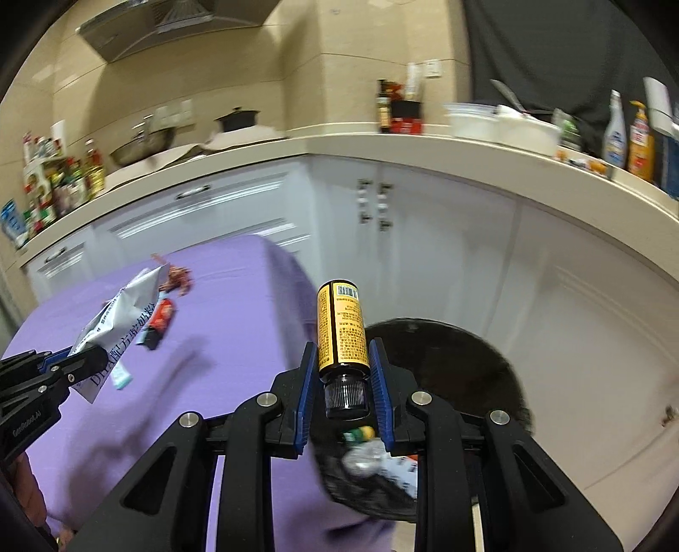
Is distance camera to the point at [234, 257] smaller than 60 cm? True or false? true
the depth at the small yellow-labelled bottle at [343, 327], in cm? 12.1 cm
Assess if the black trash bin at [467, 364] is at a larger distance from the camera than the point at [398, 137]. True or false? false
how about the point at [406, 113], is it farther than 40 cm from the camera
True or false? true
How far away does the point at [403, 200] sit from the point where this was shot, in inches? 21.0 in
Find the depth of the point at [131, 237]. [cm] 63.9 cm
